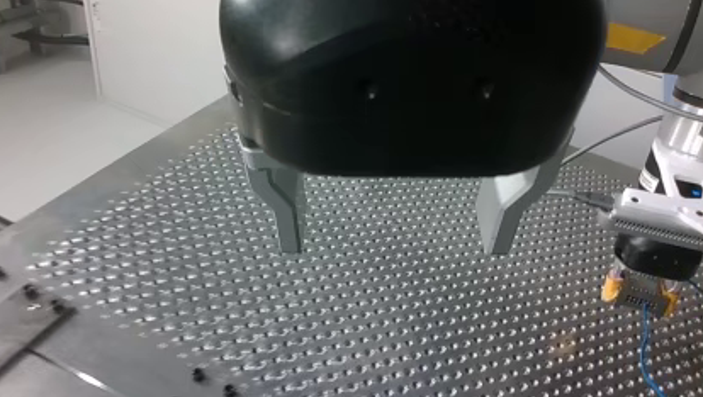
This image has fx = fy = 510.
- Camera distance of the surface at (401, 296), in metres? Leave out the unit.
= 0.537
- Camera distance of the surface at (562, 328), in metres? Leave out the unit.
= 0.543
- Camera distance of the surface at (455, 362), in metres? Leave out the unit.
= 0.483
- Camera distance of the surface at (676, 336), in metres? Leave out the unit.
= 0.563
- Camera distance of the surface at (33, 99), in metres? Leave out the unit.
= 1.971
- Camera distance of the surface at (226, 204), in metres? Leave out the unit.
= 0.601
